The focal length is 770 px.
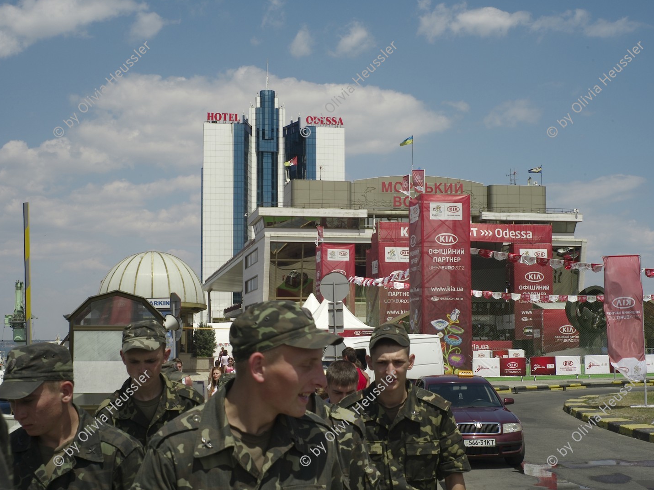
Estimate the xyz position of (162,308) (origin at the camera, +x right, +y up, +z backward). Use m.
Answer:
(-5.51, -2.13, -25.89)

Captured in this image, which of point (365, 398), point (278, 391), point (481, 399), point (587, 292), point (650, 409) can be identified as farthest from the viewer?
point (587, 292)

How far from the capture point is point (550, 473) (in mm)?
12462

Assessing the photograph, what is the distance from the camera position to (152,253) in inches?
1945

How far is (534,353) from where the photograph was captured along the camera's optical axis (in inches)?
2393

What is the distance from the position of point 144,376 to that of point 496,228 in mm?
70254

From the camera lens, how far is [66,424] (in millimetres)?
3482

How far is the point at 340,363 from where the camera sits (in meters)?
5.56

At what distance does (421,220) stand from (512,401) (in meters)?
18.7

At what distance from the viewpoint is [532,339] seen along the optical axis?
65172 millimetres

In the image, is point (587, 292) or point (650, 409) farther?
point (587, 292)

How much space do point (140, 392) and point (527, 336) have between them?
63946 millimetres

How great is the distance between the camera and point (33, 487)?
332cm

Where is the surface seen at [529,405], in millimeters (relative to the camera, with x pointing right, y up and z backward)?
(6755, -5366, -25499)

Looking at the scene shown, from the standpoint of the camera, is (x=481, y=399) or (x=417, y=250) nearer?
(x=481, y=399)

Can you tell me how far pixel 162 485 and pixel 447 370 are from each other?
96.5 ft

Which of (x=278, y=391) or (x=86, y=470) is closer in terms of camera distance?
(x=278, y=391)

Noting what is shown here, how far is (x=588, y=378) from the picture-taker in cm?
3904

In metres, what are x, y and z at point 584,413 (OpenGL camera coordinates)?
(7.07, -4.64, -20.92)

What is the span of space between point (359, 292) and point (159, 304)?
50.3m

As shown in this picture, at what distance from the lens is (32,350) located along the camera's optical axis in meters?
3.50

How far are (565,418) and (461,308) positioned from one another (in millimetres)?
10892

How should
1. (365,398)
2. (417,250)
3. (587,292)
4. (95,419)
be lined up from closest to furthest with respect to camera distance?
(95,419)
(365,398)
(417,250)
(587,292)
